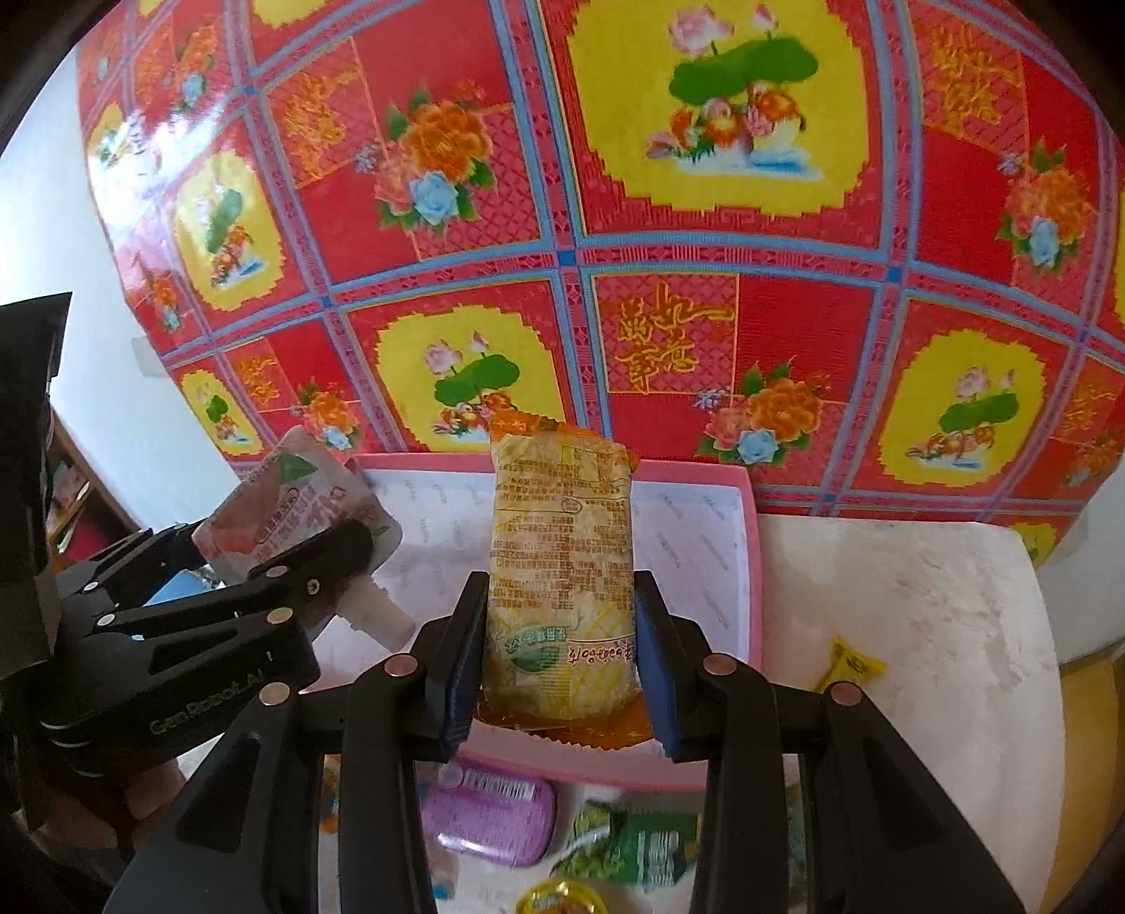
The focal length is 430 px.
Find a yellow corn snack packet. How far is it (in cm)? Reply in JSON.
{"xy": [560, 563], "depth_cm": 10.8}
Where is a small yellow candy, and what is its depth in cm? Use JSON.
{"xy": [851, 661], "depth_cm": 15.3}
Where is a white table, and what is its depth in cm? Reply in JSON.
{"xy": [915, 605], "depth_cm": 17.2}
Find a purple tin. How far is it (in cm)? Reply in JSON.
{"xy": [493, 809], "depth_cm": 13.7}
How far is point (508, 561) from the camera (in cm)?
10.9
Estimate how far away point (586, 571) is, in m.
0.107
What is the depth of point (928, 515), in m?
0.212
